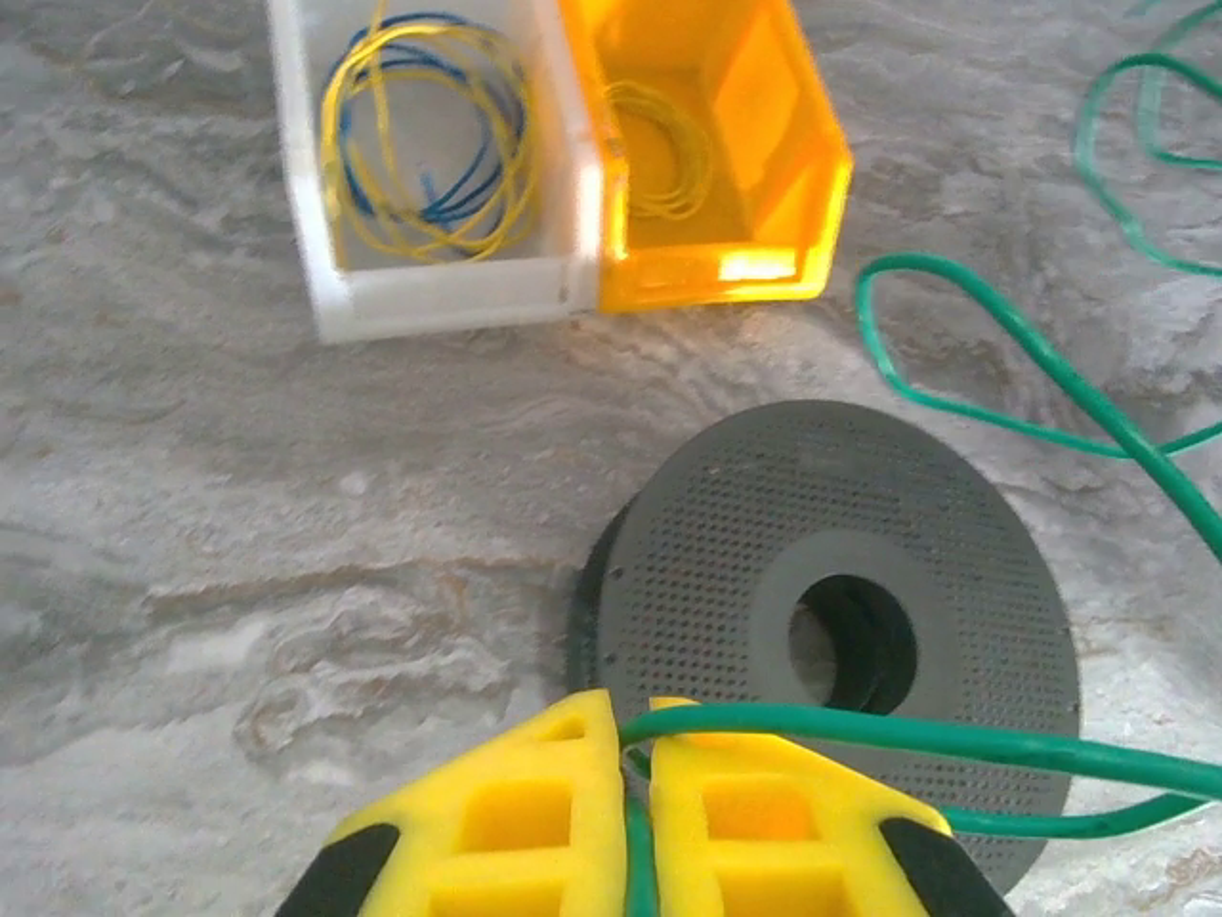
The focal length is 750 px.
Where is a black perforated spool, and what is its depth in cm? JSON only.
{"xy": [799, 495], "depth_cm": 29.5}
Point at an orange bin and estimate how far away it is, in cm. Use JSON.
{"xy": [732, 62], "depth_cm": 41.6}
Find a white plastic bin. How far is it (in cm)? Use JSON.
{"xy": [541, 281], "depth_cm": 33.0}
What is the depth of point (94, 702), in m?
0.27
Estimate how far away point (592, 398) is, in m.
0.36
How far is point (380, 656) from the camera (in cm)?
30.3
